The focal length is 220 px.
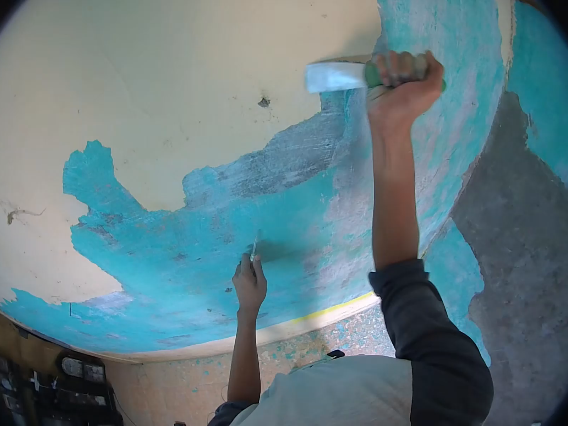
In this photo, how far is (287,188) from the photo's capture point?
0.405m

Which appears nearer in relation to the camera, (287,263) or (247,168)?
(247,168)

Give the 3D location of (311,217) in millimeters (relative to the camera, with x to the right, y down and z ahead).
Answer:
(62, 9, 495)

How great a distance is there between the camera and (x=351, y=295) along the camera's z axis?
125.0 cm

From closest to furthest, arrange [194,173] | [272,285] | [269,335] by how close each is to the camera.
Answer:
[194,173], [272,285], [269,335]

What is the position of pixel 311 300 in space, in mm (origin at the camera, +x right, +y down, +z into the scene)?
(141, 438, 1028)

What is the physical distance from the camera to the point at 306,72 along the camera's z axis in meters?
0.249

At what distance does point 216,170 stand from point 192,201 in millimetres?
76

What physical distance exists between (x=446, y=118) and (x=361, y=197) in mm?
298

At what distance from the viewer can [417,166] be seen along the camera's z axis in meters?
0.467

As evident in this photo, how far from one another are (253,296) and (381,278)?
277 mm

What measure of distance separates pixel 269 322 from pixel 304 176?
0.994 metres

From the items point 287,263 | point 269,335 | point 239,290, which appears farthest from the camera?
point 269,335

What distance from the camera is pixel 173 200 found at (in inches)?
13.17

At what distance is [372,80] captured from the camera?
8.49 inches

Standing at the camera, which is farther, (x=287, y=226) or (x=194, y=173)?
(x=287, y=226)

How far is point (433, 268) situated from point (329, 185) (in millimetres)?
1060

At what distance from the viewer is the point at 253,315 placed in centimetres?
46.0

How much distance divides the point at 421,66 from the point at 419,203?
0.556 m

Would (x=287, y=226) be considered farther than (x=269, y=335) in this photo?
No

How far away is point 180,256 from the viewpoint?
1.507 feet

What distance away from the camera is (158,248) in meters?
0.414

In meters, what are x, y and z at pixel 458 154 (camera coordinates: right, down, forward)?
(0.521, -0.180, 0.481)
